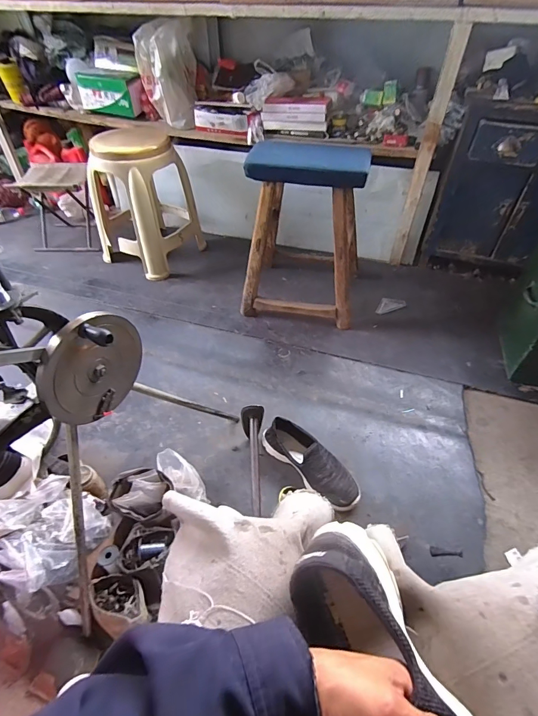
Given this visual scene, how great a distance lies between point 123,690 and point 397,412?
0.870m

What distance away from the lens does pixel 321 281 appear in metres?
1.345

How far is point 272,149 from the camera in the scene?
1002mm

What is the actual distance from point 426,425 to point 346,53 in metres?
1.194

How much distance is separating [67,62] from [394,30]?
1.085m

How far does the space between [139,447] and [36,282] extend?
2.471 feet

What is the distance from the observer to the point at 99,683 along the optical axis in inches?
9.88

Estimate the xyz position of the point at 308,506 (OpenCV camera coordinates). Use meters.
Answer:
(0.054, 0.200, 0.502)

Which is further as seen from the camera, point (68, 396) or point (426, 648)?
point (68, 396)

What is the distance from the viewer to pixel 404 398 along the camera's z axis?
1.029 metres

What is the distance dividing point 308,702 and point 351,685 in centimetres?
3.2

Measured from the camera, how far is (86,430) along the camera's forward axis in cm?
91.3

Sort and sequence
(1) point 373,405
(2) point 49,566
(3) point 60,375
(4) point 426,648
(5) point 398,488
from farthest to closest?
1. (1) point 373,405
2. (5) point 398,488
3. (2) point 49,566
4. (3) point 60,375
5. (4) point 426,648

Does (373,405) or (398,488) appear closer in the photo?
(398,488)

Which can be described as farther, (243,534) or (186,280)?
(186,280)

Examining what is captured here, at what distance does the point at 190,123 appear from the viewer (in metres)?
1.272

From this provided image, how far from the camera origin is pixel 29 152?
4.738ft

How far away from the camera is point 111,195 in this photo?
153.4 cm

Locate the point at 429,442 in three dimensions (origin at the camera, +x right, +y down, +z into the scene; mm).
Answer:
(402, 212, 934)

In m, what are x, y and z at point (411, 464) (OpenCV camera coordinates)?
(0.345, 0.259, 0.899)

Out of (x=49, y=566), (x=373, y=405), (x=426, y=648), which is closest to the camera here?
(x=426, y=648)

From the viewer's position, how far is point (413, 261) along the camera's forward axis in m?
1.415

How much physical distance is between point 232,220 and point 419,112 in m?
0.744
